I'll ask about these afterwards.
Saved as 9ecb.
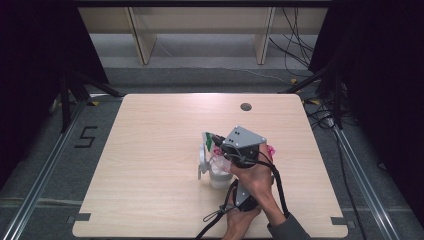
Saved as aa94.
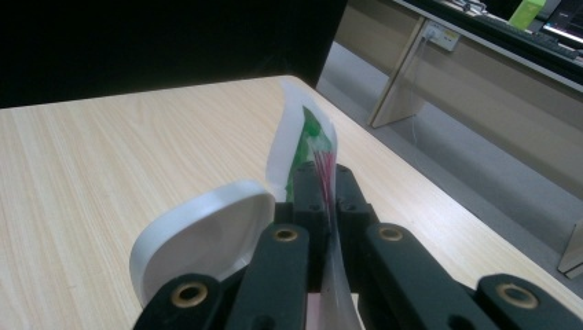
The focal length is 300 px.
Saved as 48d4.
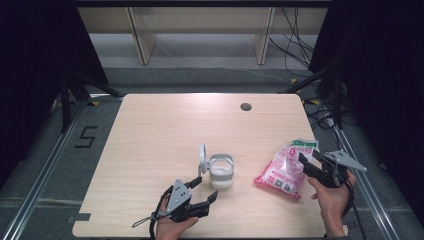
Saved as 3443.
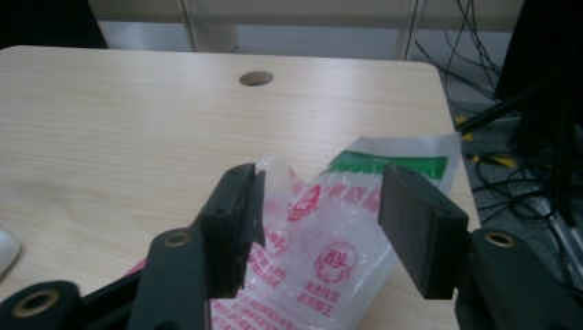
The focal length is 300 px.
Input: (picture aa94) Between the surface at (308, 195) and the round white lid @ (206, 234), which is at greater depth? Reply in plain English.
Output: The round white lid @ (206, 234) is more distant.
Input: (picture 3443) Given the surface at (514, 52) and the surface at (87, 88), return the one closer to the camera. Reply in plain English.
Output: It's the surface at (87, 88).
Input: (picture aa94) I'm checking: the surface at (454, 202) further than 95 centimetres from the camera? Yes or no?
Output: no
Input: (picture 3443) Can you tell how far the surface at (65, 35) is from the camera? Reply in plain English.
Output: Somewhere near 113.7 centimetres.
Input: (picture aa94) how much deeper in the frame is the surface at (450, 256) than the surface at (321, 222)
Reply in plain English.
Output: 31.1 centimetres.
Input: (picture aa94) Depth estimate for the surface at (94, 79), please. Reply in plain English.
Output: Depth: 80.5 centimetres.
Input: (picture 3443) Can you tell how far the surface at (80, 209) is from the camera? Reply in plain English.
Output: Somewhere near 26.2 centimetres.
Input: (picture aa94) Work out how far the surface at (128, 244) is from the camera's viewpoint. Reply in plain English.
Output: Depth: 28.9 centimetres.
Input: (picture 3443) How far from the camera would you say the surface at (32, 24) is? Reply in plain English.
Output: It's about 103.8 centimetres away.
